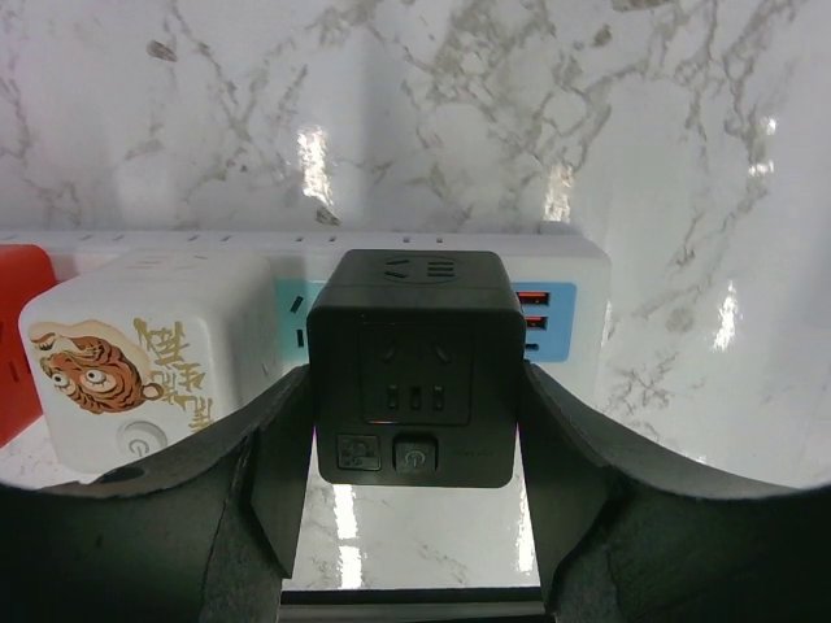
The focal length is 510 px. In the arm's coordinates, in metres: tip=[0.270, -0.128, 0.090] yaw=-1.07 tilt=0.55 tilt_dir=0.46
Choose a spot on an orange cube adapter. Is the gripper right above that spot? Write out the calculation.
Orange cube adapter: at (27, 275)
Where the gripper would land: (417, 376)
Offset right in the picture: about -0.134 m
Offset up in the picture: about 0.022 m
Picture right, in the arm's axes = (cos(yaw), sin(yaw)) = (cos(-1.07), sin(-1.07)) = (0.480, -0.877)
Picture up, in the arm's axes = (-sin(yaw), cos(yaw)) = (0.877, 0.480)
Move = offset right * picture right + offset up * picture up = -0.134 * (0.480, -0.877) + 0.022 * (0.877, 0.480) = (-0.045, 0.128) m
Target = tip + move = (0.270, -0.128) + (-0.045, 0.128) = (0.225, 0.000) m
Distance to move = sqrt((-0.045)^2 + 0.128^2) = 0.136 m
Lined up (within 0.02 m)? 0.136 >= 0.02, so no
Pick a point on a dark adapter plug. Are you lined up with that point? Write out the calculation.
Dark adapter plug: at (417, 331)
Where the gripper would land: (417, 376)
Offset right in the picture: about 0.000 m
Offset up in the picture: about 0.018 m
Picture right, in the arm's axes = (cos(yaw), sin(yaw)) = (cos(-1.07), sin(-1.07)) = (0.480, -0.877)
Picture up, in the arm's axes = (-sin(yaw), cos(yaw)) = (0.877, 0.480)
Move = offset right * picture right + offset up * picture up = 0.000 * (0.480, -0.877) + 0.018 * (0.877, 0.480) = (0.016, 0.009) m
Target = tip + move = (0.270, -0.128) + (0.016, 0.009) = (0.286, -0.119) m
Distance to move = sqrt(0.016^2 + 0.009^2) = 0.018 m
Lined up (within 0.02 m)? 0.018 < 0.02, so yes
